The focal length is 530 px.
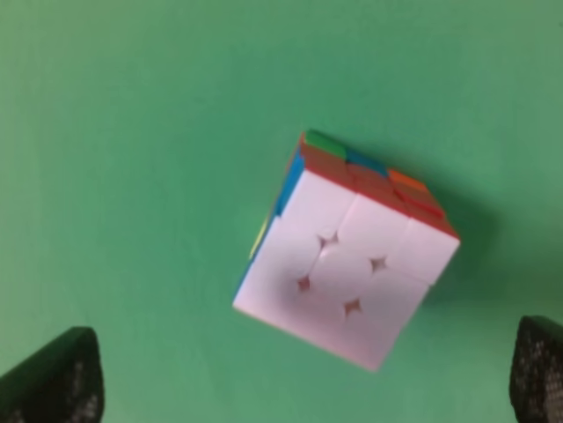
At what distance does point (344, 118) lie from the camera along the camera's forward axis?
0.699 ft

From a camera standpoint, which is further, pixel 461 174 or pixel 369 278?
pixel 461 174

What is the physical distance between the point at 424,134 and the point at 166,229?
114mm

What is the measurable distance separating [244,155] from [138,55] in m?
0.056

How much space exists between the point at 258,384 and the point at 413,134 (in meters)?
0.134

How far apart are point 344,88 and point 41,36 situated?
0.391 ft

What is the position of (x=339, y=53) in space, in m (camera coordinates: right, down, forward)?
(0.022, -0.061, 0.206)

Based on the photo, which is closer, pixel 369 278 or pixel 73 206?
pixel 369 278

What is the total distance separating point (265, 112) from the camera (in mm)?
214

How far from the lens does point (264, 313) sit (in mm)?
185

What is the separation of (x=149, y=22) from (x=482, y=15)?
0.125 meters

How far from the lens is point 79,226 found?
0.764 ft

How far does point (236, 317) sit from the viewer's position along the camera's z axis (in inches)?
9.55

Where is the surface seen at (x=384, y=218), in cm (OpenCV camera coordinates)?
(3.2, 0.2, 17.1)

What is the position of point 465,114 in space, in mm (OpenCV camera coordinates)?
(71, -38, 210)

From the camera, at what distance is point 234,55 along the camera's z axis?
8.19 inches

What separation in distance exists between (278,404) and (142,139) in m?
0.138

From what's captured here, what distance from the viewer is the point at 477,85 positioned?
0.679 feet

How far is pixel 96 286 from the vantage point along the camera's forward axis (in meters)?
0.241

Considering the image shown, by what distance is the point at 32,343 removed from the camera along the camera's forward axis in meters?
0.252
